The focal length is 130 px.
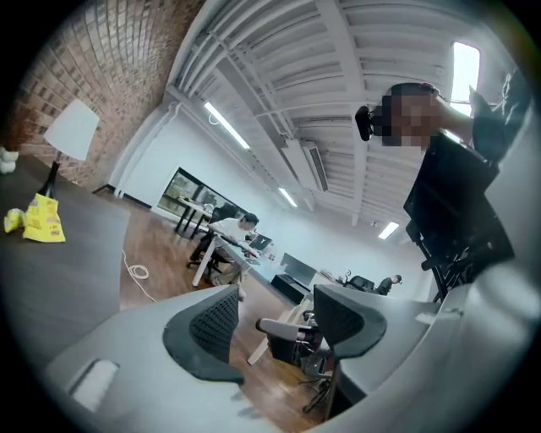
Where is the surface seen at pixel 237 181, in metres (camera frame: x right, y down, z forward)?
(-1.199, -1.161, 3.968)

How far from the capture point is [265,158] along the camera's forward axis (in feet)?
11.08

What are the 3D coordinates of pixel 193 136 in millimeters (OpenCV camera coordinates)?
(-1993, -2009, 2560)

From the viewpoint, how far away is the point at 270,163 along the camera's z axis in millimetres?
3486

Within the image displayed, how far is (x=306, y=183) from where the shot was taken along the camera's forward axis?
3.06 metres

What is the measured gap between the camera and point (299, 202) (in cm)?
462.9

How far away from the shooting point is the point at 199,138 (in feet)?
8.79

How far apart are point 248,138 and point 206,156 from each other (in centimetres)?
123.5

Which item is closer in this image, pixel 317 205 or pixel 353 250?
pixel 353 250

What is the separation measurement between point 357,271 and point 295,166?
337.3 cm

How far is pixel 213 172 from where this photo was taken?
10.892 feet

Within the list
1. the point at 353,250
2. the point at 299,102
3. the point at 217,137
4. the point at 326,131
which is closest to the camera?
the point at 299,102

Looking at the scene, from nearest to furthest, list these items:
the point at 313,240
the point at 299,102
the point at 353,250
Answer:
the point at 299,102 → the point at 353,250 → the point at 313,240

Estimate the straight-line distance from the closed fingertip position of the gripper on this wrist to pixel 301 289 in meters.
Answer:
0.86

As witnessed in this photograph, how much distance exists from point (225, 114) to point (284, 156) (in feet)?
5.53

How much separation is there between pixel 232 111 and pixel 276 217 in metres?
3.75

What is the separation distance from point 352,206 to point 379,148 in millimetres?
2237

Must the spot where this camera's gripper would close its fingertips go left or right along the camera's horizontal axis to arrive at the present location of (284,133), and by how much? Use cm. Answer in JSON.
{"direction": "right", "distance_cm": 16.3}

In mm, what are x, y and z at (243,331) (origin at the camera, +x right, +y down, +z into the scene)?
(-323, 1221, 1077)

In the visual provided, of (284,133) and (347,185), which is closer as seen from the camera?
(284,133)

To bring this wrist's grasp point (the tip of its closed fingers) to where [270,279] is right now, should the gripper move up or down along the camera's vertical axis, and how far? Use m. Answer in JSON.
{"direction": "down", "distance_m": 0.424}

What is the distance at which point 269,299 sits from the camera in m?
2.08

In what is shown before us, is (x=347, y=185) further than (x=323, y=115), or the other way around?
(x=347, y=185)

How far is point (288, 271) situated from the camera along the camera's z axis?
1.16m

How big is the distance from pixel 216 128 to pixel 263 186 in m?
2.36

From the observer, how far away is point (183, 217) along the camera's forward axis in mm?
2513

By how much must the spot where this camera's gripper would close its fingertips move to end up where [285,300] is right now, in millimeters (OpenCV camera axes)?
(67, 506, 654)
